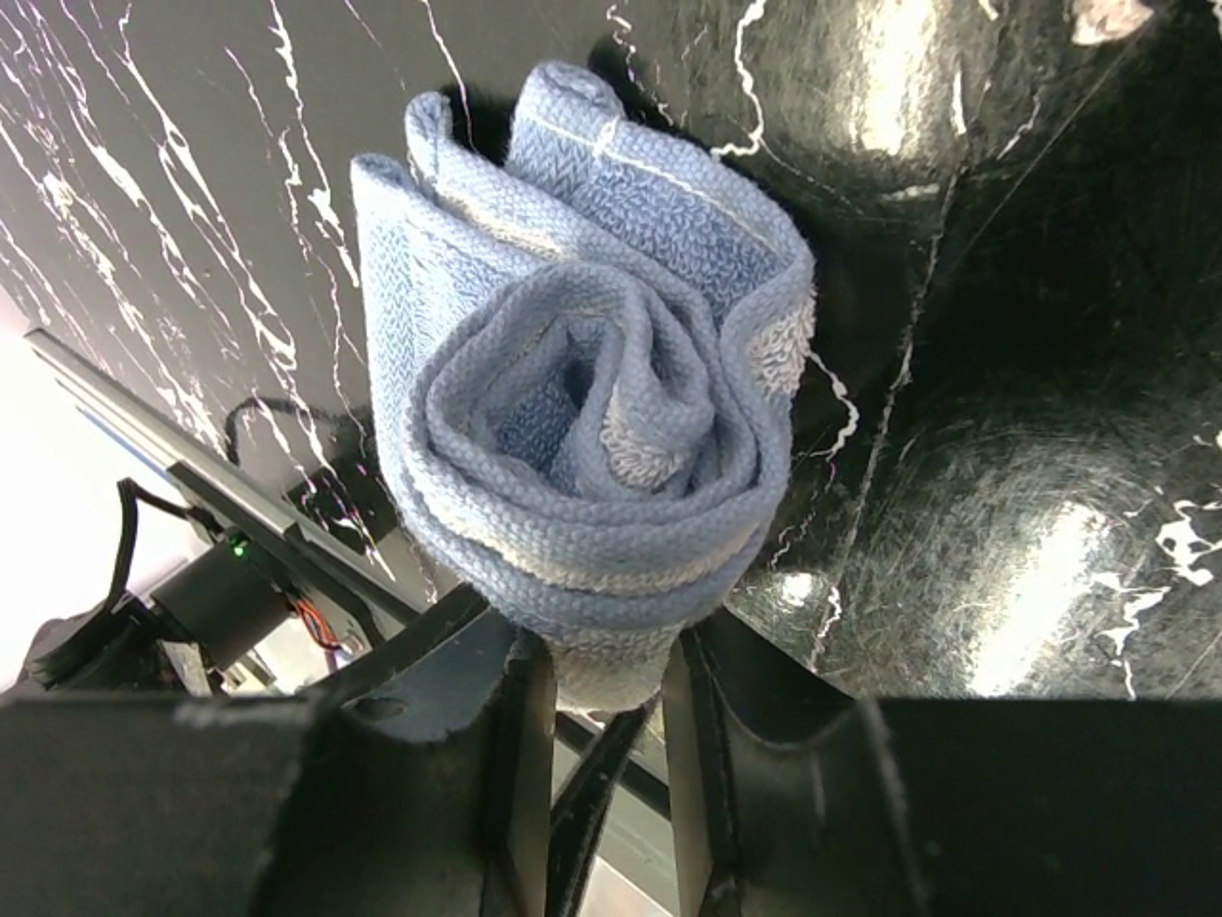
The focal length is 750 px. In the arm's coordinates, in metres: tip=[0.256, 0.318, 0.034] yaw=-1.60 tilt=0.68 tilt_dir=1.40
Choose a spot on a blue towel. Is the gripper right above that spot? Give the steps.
Blue towel: pixel (592, 306)
Going straight down, the gripper lands at: (682, 492)
Gap right in the image ≈ -0.001 m
Gap up in the image ≈ 0.060 m
Image right, in the arm's axes = (cos(yaw), sin(yaw)) = (cos(-1.60), sin(-1.60)) = (-0.029, -1.000)
Image up, in the arm's axes = (-sin(yaw), cos(yaw)) = (1.000, -0.029)
Move = gap right × image right + gap up × image up = -0.001 × (-0.029, -1.000) + 0.060 × (1.000, -0.029) = (0.060, -0.001) m
Goal = tip + move = (0.256, 0.318) + (0.060, -0.001) = (0.316, 0.317) m
Distance to move = √(0.060² + (-0.001)²) = 0.060 m
Lined up (within 0.02 m)? 0.060 ≥ 0.02, so no
